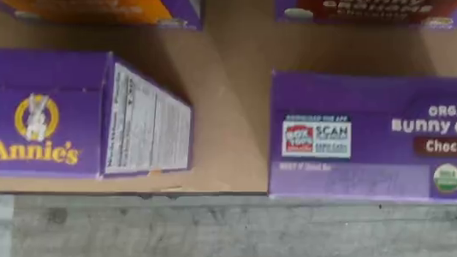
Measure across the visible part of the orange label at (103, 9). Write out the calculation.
Real size ≈ 10.4 cm
Edges: (12, 7), (167, 11)
Size in the image = sqrt((167 - 12)^2 + (11 - 7)^2) = 155 px
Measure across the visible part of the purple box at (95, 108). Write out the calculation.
Real size ≈ 4.5 cm
Edges: (94, 178), (96, 53)
Size in the image = sqrt((96 - 94)^2 + (178 - 53)^2) = 125 px
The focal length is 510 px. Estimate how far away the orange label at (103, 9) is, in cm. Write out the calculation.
Depth = focal length * real size / size in the image = 510 * 10.4 / 155 = 34.2 cm
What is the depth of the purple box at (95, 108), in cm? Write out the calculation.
Depth = focal length * real size / size in the image = 510 * 4.5 / 125 = 18.4 cm
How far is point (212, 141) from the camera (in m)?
0.386
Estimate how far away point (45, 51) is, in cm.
19.2
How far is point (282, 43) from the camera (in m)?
0.397
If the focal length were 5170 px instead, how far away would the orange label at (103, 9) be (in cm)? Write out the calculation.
Depth = focal length * real size / size in the image = 5170 * 10.4 / 155 = 346.9 cm
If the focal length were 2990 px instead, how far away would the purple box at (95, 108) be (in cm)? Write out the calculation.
Depth = focal length * real size / size in the image = 2990 * 4.5 / 125 = 107.6 cm
